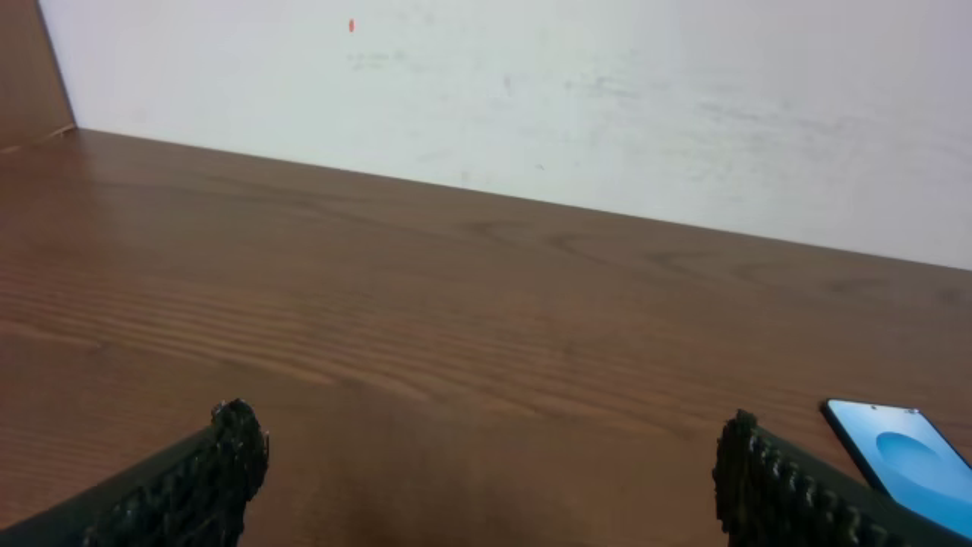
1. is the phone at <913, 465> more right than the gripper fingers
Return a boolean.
True
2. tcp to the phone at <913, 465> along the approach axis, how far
Around 0.162 metres
